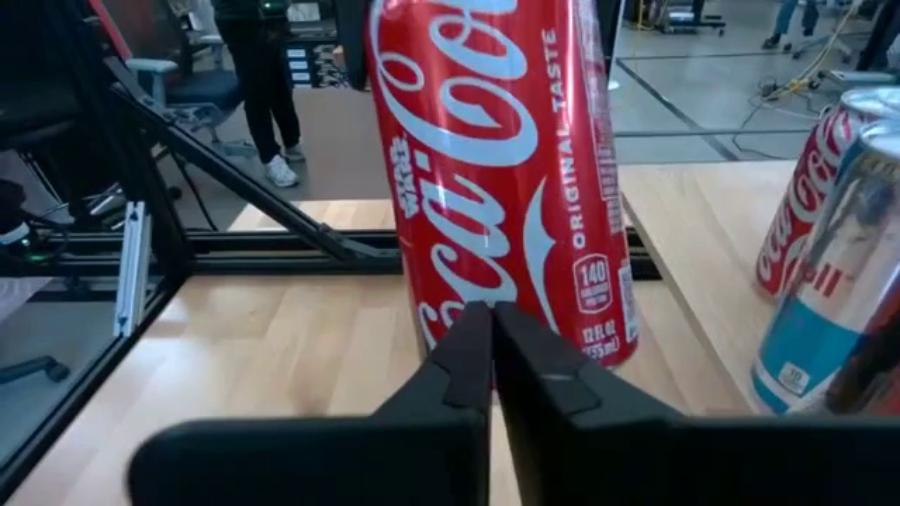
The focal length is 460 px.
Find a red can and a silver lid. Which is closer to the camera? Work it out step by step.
Red can: at (488, 75), depth ~ 11.2 cm
Silver lid: at (869, 100), depth ~ 22.3 cm
Depths: 11.2 < 22.3
Answer: red can
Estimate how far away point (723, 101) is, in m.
3.135
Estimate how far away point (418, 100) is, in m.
0.114
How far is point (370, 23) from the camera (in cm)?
11.6
